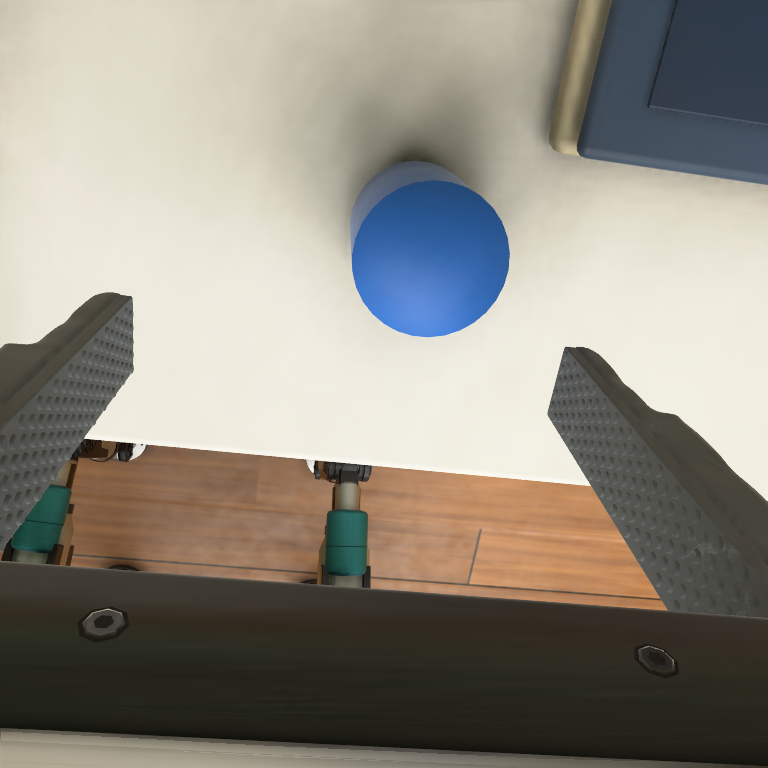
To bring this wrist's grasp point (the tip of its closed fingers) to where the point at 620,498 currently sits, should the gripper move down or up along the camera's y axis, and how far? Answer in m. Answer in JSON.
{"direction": "down", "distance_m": 0.035}

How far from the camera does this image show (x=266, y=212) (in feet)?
0.823

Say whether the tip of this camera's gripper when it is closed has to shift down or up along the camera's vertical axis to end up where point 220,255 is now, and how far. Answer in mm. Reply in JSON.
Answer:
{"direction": "up", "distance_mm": 40}

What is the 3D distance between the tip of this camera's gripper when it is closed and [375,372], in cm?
7.1

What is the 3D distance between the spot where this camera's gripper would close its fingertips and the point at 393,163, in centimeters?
8.3

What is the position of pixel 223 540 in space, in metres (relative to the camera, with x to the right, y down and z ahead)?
(-0.313, 0.305, 1.325)

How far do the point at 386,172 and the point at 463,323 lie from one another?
0.065 m

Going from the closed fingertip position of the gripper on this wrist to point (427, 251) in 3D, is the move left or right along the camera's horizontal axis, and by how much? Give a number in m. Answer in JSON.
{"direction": "right", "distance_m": 0.023}

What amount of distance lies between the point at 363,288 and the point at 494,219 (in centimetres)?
4.4

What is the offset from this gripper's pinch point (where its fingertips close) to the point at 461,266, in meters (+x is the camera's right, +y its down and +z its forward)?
(0.033, -0.027, -0.008)

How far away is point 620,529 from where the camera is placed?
0.161m

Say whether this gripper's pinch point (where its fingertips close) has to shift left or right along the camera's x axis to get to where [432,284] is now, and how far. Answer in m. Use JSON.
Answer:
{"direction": "right", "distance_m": 0.024}

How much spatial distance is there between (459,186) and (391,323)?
0.149 ft

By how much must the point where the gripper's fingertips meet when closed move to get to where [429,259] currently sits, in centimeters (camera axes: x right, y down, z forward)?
(2.3, -2.8, -1.0)

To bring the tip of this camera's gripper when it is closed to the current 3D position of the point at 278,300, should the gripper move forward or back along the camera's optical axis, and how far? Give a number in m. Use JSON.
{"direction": "forward", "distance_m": 0.057}

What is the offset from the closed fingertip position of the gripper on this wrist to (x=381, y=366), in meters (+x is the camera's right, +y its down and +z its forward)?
(0.009, 0.001, 0.070)

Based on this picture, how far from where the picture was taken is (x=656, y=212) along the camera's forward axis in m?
0.259

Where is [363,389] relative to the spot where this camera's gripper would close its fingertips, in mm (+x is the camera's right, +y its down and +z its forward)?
(2, 10, 74)

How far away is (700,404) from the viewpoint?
0.963ft

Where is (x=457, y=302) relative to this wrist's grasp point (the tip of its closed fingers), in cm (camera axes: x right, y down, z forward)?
(3.2, -1.7, -0.4)
